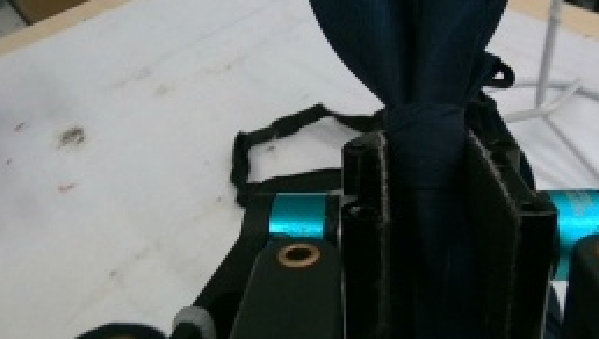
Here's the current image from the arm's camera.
(1) If I drew a straight line from the point at (x=24, y=110) to the point at (x=365, y=286), how long would it be? In cm, please.
Solution: 43.0 centimeters
(2) For my depth test, please say which of the point at (x=168, y=205) and the point at (x=430, y=33) is the farther object.
Solution: The point at (x=168, y=205)
(3) Kindly provide the distance between the point at (x=282, y=42) and the point at (x=430, y=33). In cm, please.
Solution: 36.1 centimeters
(4) What is the direct line distance between the point at (x=168, y=205) and the point at (x=567, y=75)? In cm, please.
Solution: 28.9 centimeters
(5) For my depth test, please say which of the point at (x=282, y=42) and the point at (x=103, y=207) is the farther object.
Solution: The point at (x=282, y=42)
(6) Is the point at (x=567, y=75) nearer the camera than the point at (x=24, y=110) is?
Solution: Yes
